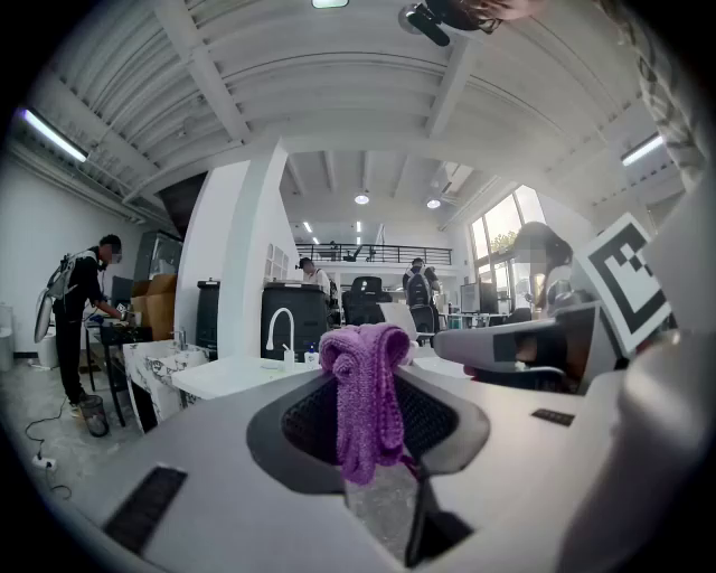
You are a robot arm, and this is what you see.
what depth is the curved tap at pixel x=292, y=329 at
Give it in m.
0.86
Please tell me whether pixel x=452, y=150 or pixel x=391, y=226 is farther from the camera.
pixel x=391, y=226
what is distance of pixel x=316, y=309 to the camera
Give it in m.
1.36
